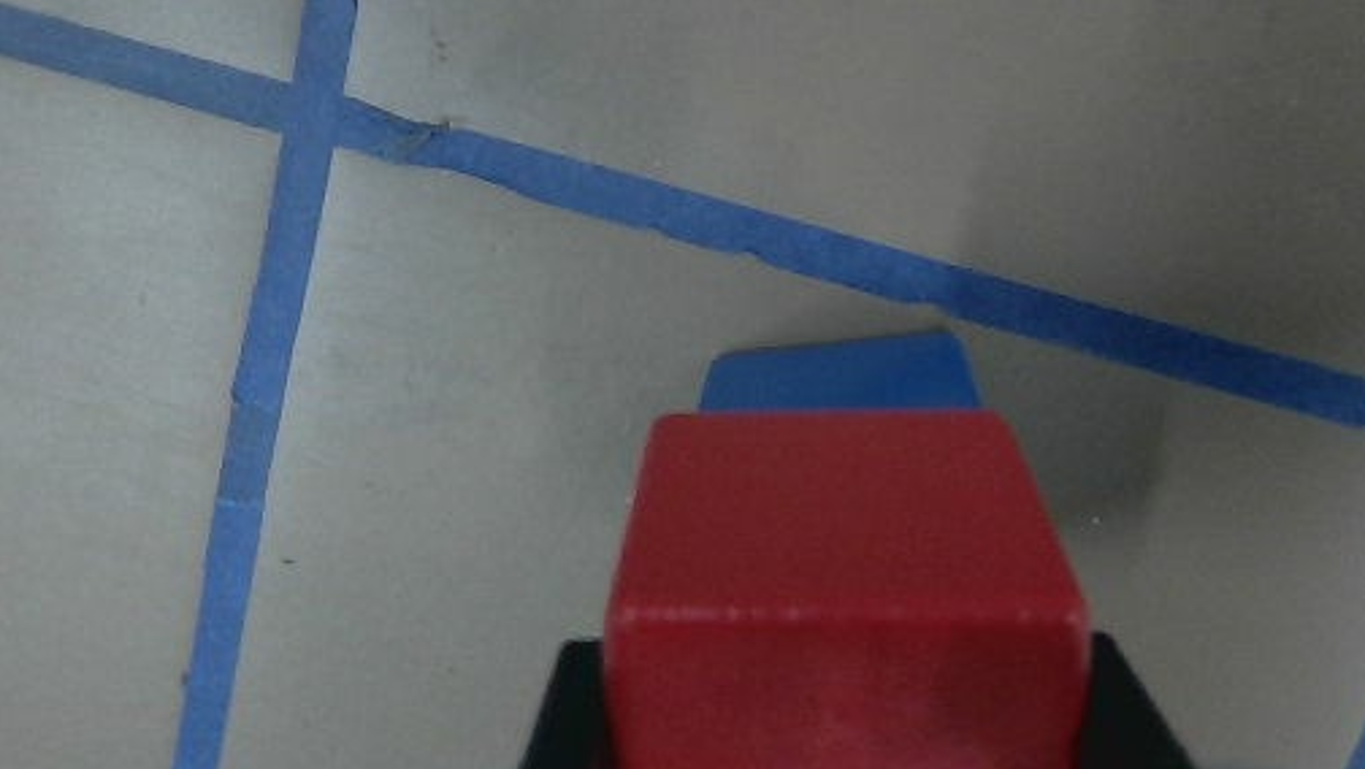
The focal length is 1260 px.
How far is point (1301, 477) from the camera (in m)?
0.241
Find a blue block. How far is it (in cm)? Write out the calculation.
Location: (835, 383)
Opposite edges: (707, 375), (970, 369)
Span in the image = sqrt((970 - 707)^2 + (375 - 369)^2) = 263 px
Physical span: about 4.8 cm
Depth = focal length * physical span / span in the image = 1260 * 4.8 / 263 = 23.0 cm
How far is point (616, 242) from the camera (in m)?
0.239
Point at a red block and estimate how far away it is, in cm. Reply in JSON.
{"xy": [840, 643], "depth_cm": 13.1}
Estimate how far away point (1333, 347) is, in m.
0.234
